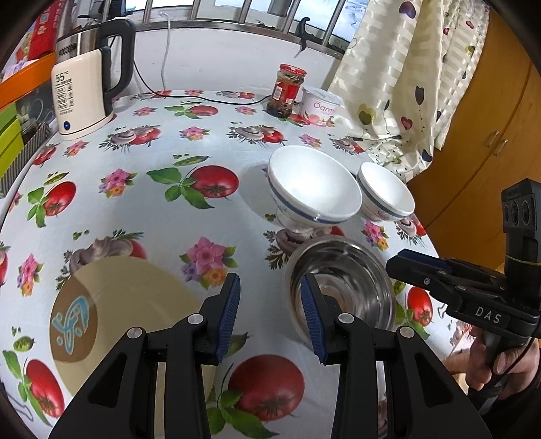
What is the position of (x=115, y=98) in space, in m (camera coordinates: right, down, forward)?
(-0.442, -0.369, 0.385)

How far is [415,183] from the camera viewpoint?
2.884ft

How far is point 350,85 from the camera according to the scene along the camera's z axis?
524mm

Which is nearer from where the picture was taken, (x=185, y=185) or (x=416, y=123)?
(x=185, y=185)

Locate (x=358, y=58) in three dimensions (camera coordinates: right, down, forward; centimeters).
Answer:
(28.4, -53.6, 45.1)

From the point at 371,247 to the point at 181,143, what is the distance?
34.0cm

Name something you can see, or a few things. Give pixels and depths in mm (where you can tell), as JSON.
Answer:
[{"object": "curtain", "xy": [406, 84], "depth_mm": 467}, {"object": "red-lidded jar", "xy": [287, 91], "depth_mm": 409}, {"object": "yoghurt tub", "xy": [321, 104], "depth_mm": 448}, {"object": "white electric kettle", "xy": [84, 91]}]

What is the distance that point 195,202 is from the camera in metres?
0.242

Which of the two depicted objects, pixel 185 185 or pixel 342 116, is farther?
pixel 342 116

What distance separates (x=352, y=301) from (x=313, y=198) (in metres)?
0.132

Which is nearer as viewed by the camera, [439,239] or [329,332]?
[329,332]

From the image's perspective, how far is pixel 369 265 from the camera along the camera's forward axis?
0.693 ft

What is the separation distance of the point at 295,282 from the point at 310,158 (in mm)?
152

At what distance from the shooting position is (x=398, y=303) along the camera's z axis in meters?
0.230

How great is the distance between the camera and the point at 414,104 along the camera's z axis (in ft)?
1.539

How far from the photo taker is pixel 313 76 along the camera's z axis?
56.7 cm

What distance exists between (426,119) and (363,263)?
57.6 cm

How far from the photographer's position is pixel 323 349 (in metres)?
0.067
